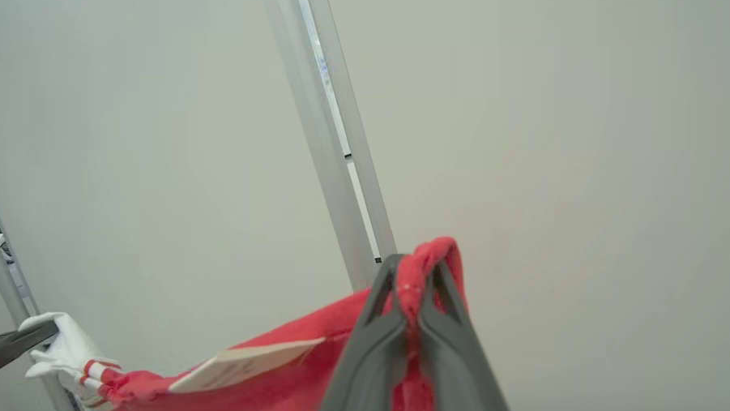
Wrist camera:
Input: What distance separates pixel (662, 319) from the camera? In cm, please. Digits only.
Output: 36.0
Input: Along the viewing direction, how far away is pixel (535, 297)? In cm, please. Digits only.
Output: 42.4
Input: How much distance separates the camera from pixel (612, 362)? In cm, please. Digits only.
Output: 39.3
Input: How far are pixel (535, 297) and pixel (612, 362) from each other? In cm, please. Digits only.
Output: 10.3
